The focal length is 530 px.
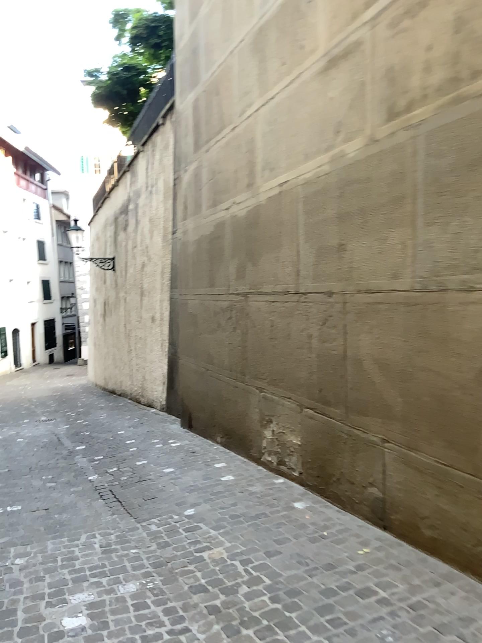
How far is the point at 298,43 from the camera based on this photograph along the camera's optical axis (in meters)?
4.03

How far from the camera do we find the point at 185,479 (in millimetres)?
4641

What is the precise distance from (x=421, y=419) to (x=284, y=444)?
6.01 ft

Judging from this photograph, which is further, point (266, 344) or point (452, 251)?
point (266, 344)

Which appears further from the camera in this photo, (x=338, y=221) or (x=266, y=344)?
(x=266, y=344)

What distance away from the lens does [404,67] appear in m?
2.93

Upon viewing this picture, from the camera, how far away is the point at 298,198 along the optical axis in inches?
161

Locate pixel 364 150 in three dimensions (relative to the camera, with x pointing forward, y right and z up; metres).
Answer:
(3.30, 0.77, 1.01)

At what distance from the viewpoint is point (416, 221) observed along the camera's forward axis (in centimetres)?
288

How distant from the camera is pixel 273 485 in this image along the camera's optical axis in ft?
14.2

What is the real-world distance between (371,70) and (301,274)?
1500 millimetres

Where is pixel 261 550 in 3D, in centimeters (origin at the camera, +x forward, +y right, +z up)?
(312, 12, -138)

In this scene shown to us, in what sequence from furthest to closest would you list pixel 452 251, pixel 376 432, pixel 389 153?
pixel 376 432, pixel 389 153, pixel 452 251

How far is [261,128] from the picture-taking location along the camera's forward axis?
4.72m

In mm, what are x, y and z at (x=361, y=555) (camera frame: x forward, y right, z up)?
(2930, 668, -1322)

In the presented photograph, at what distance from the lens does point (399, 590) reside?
2551 millimetres

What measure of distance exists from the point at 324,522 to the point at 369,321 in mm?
1326

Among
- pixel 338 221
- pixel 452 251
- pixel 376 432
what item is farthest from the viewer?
pixel 338 221

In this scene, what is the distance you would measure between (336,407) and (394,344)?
83 centimetres

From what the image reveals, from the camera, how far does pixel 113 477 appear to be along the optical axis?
4.86 metres

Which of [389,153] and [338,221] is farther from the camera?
[338,221]

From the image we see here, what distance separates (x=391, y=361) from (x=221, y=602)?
1591mm

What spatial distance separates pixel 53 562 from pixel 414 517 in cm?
212
